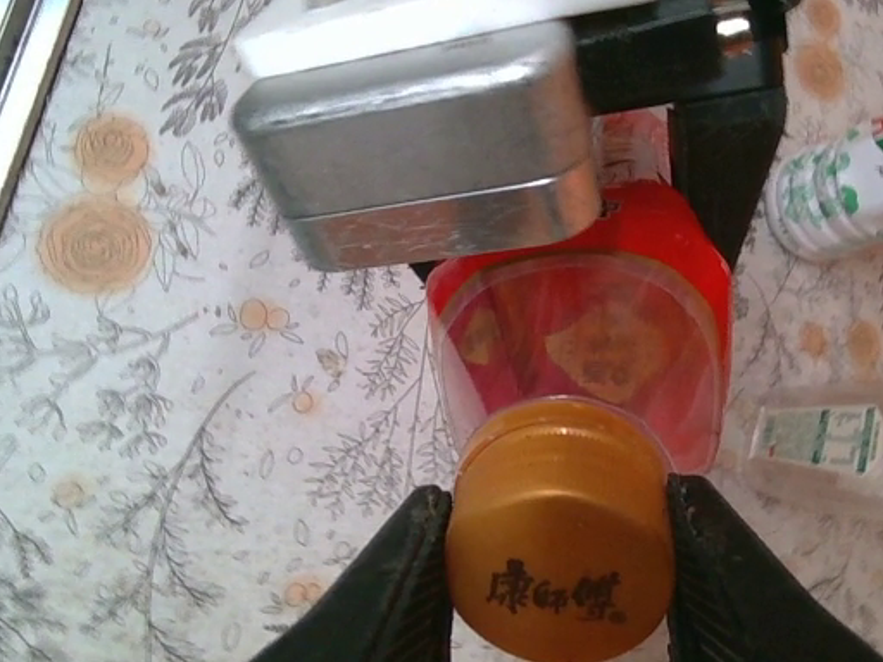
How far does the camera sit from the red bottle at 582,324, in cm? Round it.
11 cm
